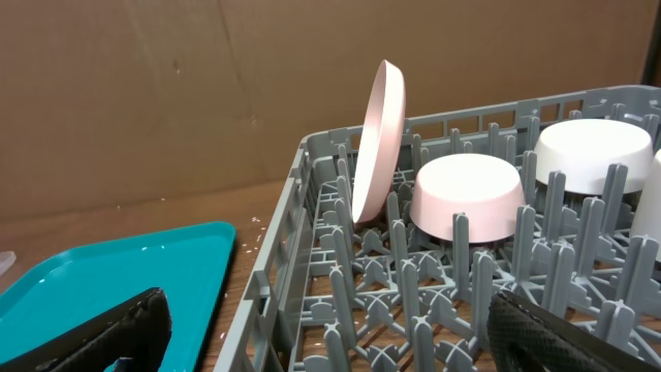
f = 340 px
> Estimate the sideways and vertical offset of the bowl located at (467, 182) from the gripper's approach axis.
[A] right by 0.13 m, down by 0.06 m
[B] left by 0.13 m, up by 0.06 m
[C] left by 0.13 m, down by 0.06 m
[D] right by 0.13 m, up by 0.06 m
A
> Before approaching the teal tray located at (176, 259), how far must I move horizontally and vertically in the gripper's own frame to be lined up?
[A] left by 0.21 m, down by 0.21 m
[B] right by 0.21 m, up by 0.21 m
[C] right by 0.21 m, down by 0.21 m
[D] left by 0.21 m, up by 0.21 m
A
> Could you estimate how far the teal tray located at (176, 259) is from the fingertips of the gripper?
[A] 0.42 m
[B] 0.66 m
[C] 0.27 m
A
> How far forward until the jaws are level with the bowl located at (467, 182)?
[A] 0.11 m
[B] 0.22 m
B
